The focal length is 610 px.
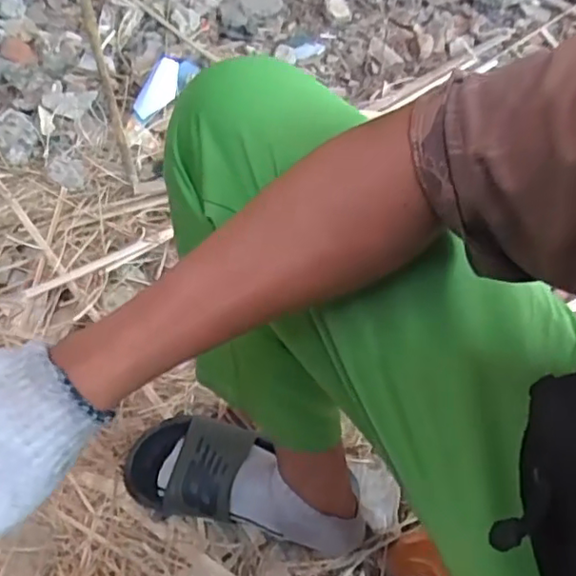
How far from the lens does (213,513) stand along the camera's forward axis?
0.69 metres

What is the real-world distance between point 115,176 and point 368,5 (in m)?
0.69

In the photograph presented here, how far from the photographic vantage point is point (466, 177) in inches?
13.26

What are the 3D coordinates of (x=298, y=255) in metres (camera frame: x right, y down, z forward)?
(0.005, -0.019, 0.353)

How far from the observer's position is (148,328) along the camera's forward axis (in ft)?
1.10

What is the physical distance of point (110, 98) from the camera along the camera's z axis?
109.7 cm

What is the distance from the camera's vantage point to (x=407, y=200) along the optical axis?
1.200 ft

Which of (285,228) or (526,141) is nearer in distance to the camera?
(526,141)

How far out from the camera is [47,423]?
0.32 metres

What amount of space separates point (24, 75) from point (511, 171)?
43.23 inches

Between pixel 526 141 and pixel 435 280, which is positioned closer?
pixel 526 141

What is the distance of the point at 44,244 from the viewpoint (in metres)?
0.89

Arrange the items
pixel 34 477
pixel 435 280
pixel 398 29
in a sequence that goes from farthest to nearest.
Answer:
pixel 398 29 > pixel 435 280 > pixel 34 477

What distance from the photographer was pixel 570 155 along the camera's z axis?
0.936ft

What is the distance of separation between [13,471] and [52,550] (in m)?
0.46

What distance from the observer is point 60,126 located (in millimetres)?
1080

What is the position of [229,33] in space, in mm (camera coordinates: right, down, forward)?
(-123, -531, 1242)

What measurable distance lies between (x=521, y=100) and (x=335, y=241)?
118 millimetres

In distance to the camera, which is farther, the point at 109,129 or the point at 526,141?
the point at 109,129

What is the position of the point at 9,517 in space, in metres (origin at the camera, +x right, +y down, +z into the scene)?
(-0.147, 0.121, 0.311)

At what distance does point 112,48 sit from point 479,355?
1069mm

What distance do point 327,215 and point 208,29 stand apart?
40.97 inches

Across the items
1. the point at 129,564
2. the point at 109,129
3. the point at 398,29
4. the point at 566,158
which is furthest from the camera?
the point at 398,29
